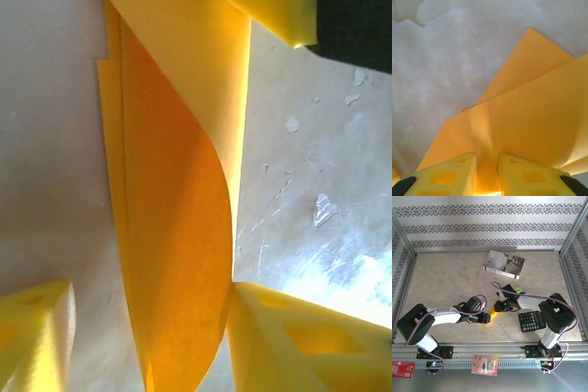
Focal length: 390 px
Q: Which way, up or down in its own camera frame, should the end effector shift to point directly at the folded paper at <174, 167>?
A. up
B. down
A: A
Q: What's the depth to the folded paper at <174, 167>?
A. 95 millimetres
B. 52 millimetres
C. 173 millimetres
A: A
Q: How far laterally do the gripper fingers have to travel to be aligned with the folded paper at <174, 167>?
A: Right: 6 millimetres.
